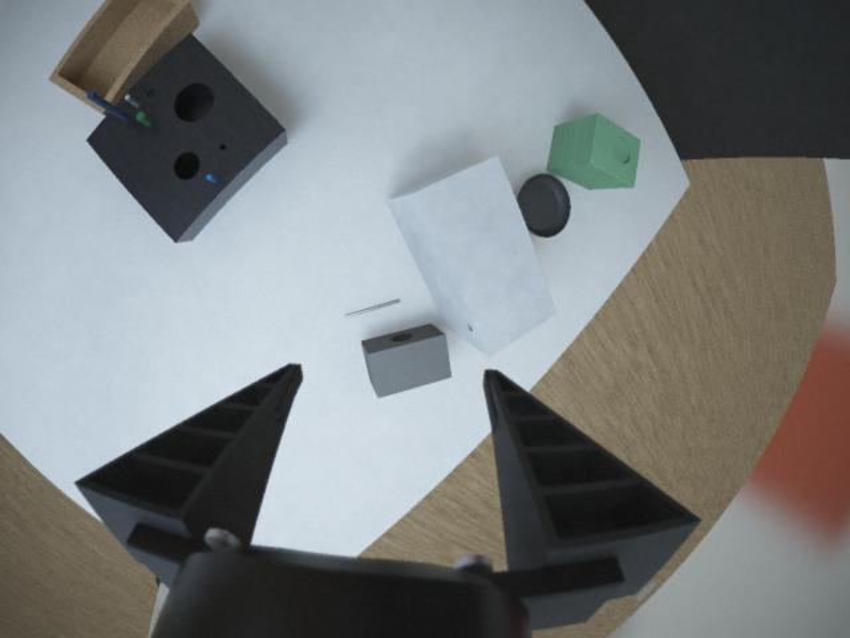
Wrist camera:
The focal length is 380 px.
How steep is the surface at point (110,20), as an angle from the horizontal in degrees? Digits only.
90

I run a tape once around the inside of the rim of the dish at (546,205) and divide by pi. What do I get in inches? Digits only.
3

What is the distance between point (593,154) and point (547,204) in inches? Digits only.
4

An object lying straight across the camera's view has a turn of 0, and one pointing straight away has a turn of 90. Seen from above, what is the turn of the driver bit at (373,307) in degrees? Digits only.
13

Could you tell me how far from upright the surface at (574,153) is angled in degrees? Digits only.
0

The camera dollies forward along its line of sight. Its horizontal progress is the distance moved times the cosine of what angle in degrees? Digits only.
67

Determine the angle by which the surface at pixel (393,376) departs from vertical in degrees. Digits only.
90

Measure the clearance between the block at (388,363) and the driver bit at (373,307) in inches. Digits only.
1

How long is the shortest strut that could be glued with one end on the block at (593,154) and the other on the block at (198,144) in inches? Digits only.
11

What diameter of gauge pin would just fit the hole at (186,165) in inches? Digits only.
1

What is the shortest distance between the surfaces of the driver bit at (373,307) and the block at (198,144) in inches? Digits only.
6

